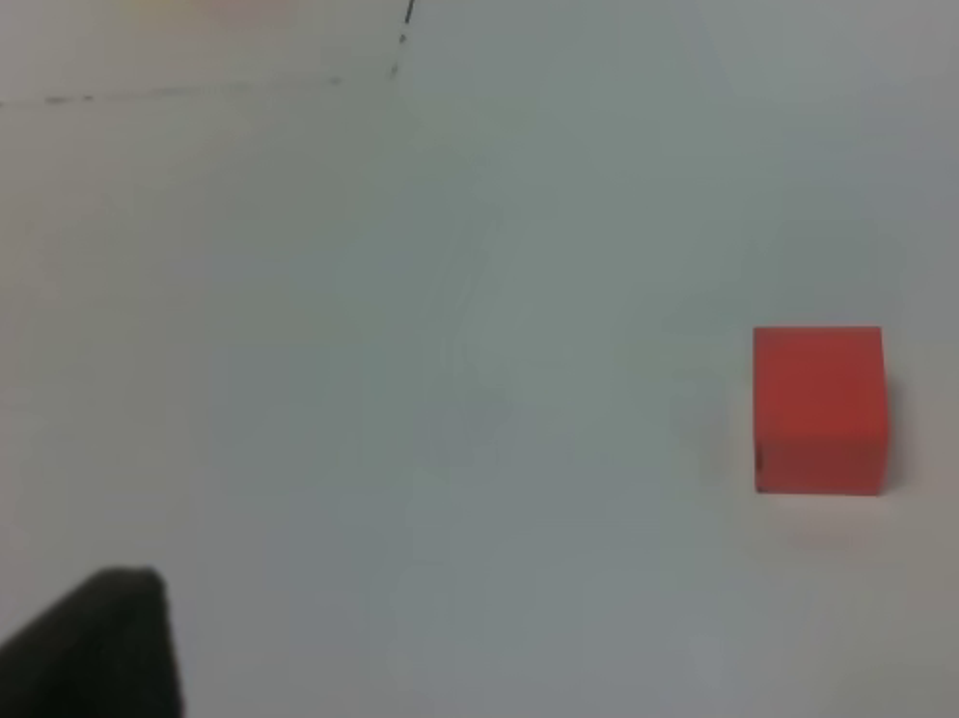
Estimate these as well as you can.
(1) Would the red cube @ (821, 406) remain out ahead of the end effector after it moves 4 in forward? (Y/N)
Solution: Y
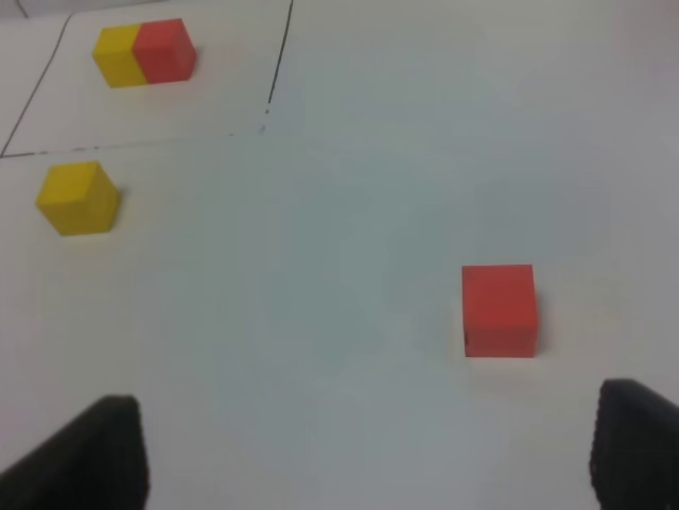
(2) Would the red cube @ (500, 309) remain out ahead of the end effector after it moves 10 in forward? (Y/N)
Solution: N
